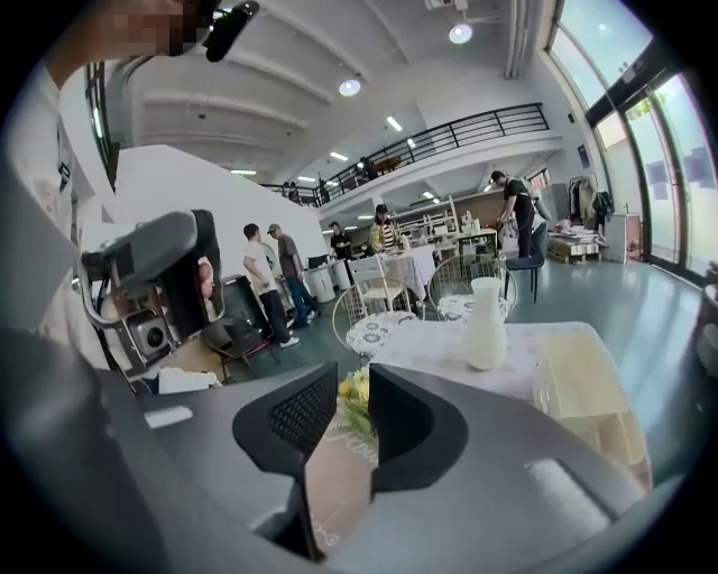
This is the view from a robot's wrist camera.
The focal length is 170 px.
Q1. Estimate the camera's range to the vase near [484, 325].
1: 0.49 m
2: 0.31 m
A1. 2

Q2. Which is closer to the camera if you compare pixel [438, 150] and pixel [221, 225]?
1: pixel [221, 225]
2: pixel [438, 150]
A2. 1

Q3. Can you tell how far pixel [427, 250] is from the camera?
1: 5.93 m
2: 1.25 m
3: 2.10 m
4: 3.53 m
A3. 3

